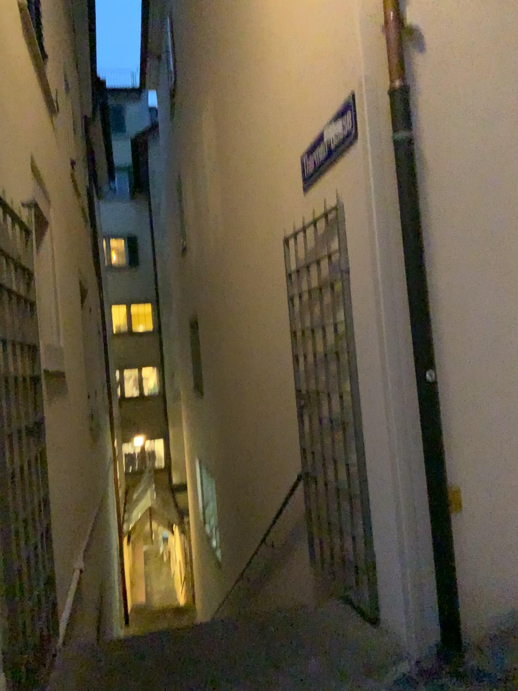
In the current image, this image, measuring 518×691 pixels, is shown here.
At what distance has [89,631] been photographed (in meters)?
3.20

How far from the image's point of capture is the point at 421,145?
2740 millimetres

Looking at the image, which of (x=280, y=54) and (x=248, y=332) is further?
(x=248, y=332)

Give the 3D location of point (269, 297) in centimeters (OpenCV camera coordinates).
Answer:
(10, -33, 458)

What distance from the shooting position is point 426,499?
249 cm

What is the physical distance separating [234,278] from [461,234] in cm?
237

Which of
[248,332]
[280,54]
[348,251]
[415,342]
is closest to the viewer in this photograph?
[415,342]

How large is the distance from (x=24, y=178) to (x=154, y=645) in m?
2.43

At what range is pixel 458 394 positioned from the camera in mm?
2785

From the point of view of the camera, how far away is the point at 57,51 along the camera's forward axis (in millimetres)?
4332

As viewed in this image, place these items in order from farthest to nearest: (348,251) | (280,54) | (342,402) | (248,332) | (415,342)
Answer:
(248,332), (280,54), (342,402), (348,251), (415,342)

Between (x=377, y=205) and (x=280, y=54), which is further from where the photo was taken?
(x=280, y=54)

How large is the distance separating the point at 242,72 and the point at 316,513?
3.28 metres

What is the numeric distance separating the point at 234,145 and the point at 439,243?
2.38m

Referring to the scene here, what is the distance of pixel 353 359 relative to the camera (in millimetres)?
2916

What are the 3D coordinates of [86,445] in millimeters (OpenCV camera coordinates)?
(-1313, 822, 4383)

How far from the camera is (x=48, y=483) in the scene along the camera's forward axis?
3.54m

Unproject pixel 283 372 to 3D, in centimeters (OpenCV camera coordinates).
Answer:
(21, 28, 469)

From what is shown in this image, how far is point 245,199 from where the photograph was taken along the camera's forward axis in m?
4.57

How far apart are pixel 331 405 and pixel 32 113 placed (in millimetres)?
2234

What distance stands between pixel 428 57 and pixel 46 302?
10.0 ft

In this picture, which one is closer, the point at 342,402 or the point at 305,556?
the point at 342,402

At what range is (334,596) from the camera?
10.6ft
